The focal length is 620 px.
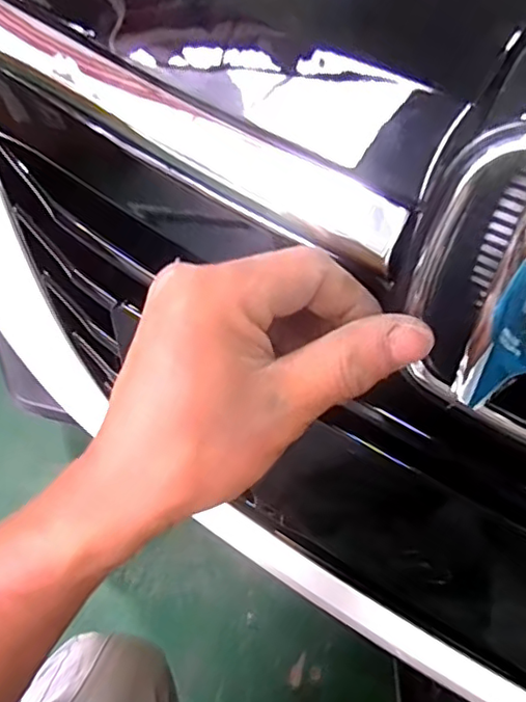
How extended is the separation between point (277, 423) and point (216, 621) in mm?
743

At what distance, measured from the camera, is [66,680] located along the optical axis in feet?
1.77

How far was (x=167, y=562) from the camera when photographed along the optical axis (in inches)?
35.99

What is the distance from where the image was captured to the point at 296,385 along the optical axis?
0.22 meters

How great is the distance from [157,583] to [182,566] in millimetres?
45

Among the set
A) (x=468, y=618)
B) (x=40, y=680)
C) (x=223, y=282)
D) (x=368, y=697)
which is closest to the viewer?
(x=223, y=282)

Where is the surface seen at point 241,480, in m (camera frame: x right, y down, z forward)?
(-0.008, 0.047, 0.222)

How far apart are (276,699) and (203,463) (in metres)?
0.73

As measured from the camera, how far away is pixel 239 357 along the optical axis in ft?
0.69

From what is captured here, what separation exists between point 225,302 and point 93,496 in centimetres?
8.4

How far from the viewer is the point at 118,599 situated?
0.87m

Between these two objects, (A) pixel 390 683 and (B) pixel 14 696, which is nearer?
(B) pixel 14 696

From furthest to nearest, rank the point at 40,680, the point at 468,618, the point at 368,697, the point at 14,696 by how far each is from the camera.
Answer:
the point at 368,697
the point at 468,618
the point at 40,680
the point at 14,696

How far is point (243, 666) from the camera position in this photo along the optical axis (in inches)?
32.02

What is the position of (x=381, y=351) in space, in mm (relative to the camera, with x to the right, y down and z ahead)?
(41, 1, 223)

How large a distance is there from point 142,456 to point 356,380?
80 mm

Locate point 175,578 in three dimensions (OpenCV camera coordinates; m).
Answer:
(-0.132, 0.345, 0.901)

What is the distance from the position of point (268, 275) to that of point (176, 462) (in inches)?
2.76

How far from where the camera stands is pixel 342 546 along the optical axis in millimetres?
731

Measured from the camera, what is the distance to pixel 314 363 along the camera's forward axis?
221mm

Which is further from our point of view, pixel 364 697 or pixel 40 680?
pixel 364 697

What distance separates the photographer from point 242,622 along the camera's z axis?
0.86m

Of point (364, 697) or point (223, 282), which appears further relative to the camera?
point (364, 697)
